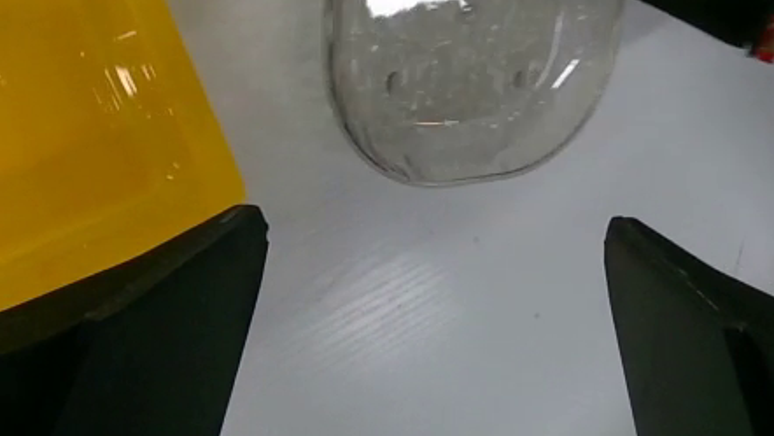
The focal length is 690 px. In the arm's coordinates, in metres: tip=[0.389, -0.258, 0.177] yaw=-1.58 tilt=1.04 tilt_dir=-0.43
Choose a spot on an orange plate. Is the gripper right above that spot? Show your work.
Orange plate: pixel (63, 147)
Going straight down, the gripper lands at: (223, 194)
Gap right in the image ≈ -0.057 m
Gap up in the image ≈ 0.017 m
Image right, in the arm's axes = (cos(yaw), sin(yaw)) = (cos(-1.58), sin(-1.58)) = (-0.009, -1.000)
Image up, in the arm's axes = (-sin(yaw), cos(yaw)) = (1.000, -0.009)
Move = gap right · image right + gap up · image up = -0.057 · (-0.009, -1.000) + 0.017 · (1.000, -0.009) = (0.018, 0.057) m
New position = tip + move = (0.389, -0.258) + (0.018, 0.057) = (0.407, -0.201) m
Length of the move = √(0.018² + 0.057²) = 0.060 m
Lined up (within 0.02 m)? 0.060 ≥ 0.02, so no
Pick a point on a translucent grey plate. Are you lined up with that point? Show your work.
Translucent grey plate: pixel (471, 46)
Going straight down, the gripper lands at: (223, 194)
Gap right in the image ≈ 0.081 m
Gap up in the image ≈ 0.061 m
Image right, in the arm's axes = (cos(yaw), sin(yaw)) = (cos(-1.58), sin(-1.58)) = (-0.009, -1.000)
Image up, in the arm's axes = (-sin(yaw), cos(yaw)) = (1.000, -0.009)
Move = gap right · image right + gap up · image up = 0.081 · (-0.009, -1.000) + 0.061 · (1.000, -0.009) = (0.060, -0.082) m
New position = tip + move = (0.389, -0.258) + (0.060, -0.082) = (0.449, -0.340) m
Length of the move = √(0.060² + (-0.082)²) = 0.102 m
Lined up (within 0.02 m)? 0.102 ≥ 0.02, so no
